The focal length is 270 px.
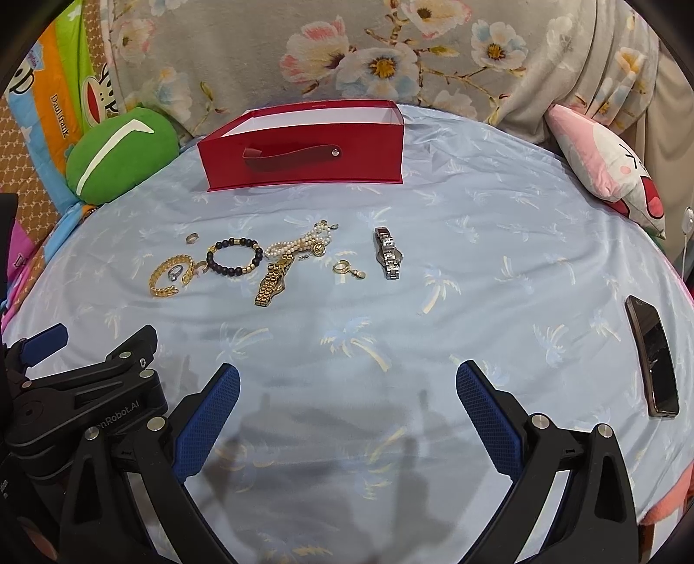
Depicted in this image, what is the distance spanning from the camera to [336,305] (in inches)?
8.62

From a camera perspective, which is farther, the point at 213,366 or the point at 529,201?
the point at 529,201

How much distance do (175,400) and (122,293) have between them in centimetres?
17.9

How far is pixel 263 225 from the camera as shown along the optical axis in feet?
0.99

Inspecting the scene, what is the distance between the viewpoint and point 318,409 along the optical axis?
16.0 cm

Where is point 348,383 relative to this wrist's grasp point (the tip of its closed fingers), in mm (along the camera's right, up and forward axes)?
(-1, -24, 42)

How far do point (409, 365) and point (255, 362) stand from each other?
0.11m

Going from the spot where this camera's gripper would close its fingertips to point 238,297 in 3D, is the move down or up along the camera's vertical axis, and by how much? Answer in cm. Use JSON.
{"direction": "up", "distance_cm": 3.1}

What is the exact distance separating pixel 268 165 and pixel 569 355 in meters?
0.42

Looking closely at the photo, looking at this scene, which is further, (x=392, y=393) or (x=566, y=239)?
(x=566, y=239)

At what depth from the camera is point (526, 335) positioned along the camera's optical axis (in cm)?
18.9

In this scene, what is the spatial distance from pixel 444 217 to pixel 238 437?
0.31m

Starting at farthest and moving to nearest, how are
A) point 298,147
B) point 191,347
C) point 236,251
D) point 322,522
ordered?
1. point 298,147
2. point 236,251
3. point 191,347
4. point 322,522

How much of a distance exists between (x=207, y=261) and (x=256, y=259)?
0.195 ft

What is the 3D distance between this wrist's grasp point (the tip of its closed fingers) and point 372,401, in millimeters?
49

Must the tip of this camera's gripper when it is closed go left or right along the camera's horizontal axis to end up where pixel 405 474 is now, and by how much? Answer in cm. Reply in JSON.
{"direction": "right", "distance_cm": 3.2}

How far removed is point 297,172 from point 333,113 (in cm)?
24.6

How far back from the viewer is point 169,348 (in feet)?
0.62

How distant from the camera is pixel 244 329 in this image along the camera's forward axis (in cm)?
20.3

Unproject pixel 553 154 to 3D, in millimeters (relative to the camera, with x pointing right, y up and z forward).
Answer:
(573, 383, 513)

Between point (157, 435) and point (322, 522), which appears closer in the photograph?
point (157, 435)

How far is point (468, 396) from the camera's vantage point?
0.325ft

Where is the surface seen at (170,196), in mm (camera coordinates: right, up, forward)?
(-334, 179, 402)

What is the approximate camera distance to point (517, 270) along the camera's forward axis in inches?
9.47

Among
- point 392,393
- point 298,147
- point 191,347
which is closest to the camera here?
point 392,393

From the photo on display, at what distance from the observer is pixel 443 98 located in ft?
1.83

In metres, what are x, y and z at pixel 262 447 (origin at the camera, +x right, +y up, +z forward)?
(-0.054, -0.097, 0.141)
